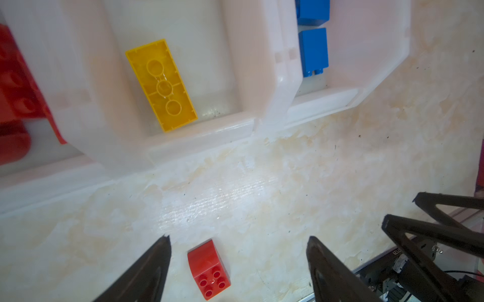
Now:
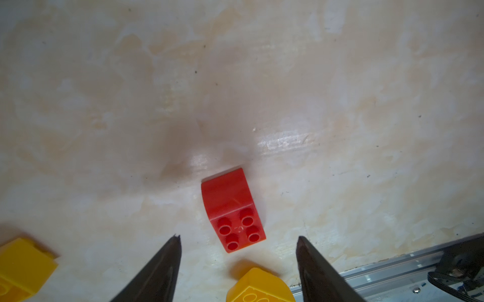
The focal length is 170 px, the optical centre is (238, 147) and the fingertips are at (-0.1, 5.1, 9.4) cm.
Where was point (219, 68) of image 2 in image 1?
[196, 191]
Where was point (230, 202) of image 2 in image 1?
[205, 263]
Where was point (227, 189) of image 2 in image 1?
[203, 254]
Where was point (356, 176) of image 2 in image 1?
[282, 232]
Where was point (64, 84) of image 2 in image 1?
[114, 211]
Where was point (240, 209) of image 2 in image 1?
[212, 267]
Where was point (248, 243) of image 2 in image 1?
[219, 290]
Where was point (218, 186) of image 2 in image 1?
[197, 253]
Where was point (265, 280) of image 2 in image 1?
out of view
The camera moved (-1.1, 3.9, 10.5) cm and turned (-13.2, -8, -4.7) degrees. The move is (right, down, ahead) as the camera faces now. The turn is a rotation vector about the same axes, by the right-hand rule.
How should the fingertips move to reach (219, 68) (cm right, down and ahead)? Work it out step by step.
Same point in image 1: (196, 191)
Lens distortion: small, but non-square pixels can throw off triangulation
Estimated depth ≈ 9.6 cm
Right of the camera ≈ -1.1 cm
Down from the camera ≈ -4.2 cm
Offset = (right, down, depth) - fingertips = (-1.1, -4.2, 9.6) - (-0.1, 5.1, 9.4) = (-1.0, -9.3, 0.2) cm
Would closing now pinch that exact spot? no
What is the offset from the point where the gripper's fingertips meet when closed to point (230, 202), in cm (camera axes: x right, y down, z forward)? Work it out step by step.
Same point in image 1: (205, 263)
Lens distortion: small
Without the rotation = (205, 263) rotated by (13.2, 8, 4.7) degrees = (225, 209)
Disparity in y = 209 - 202 = 7 px, too small to triangulate
Estimated depth ≈ 11.2 cm
Right of the camera ≈ -0.5 cm
Down from the camera ≈ 3.4 cm
Offset = (right, down, depth) - fingertips = (-0.5, 3.4, 11.2) - (-0.1, 5.1, 9.4) = (-0.4, -1.7, 1.8) cm
Would closing now pinch that exact spot? no
